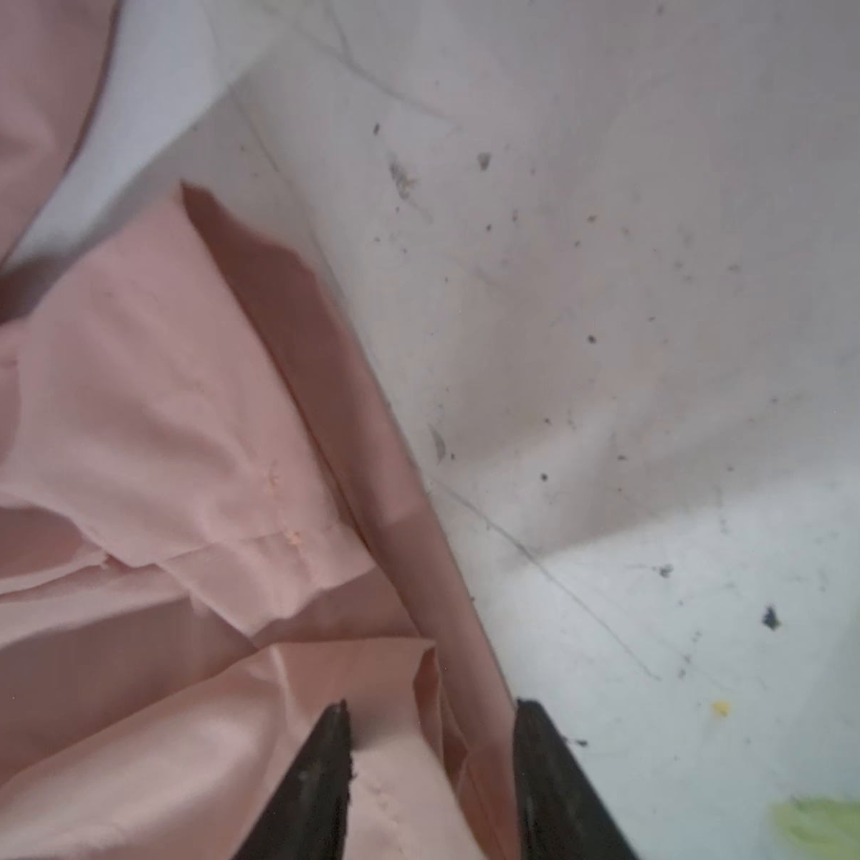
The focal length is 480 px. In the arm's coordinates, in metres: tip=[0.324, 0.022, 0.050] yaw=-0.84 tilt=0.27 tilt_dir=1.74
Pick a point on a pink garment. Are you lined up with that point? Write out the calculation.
Pink garment: at (141, 553)
Where the gripper would land: (458, 614)
Offset right in the image ≈ -0.075 m
Offset up in the image ≈ 0.020 m
Image right, in the arm's axes = (cos(yaw), sin(yaw)) = (cos(-0.84), sin(-0.84)) = (0.667, -0.745)
Image up, in the arm's axes = (-sin(yaw), cos(yaw)) = (0.745, 0.667)
Move = offset right × image right + offset up × image up = -0.075 × (0.667, -0.745) + 0.020 × (0.745, 0.667) = (-0.035, 0.069) m
New position = tip + move = (0.324, 0.022) + (-0.035, 0.069) = (0.289, 0.091) m
Length of the move = √((-0.035)² + 0.069²) = 0.077 m
Lined up (within 0.02 m)? 0.077 ≥ 0.02, so no
